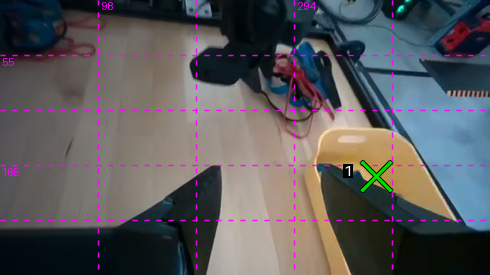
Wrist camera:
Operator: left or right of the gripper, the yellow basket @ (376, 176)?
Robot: From what I can see, right.
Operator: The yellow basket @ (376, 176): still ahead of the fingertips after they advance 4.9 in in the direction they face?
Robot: yes
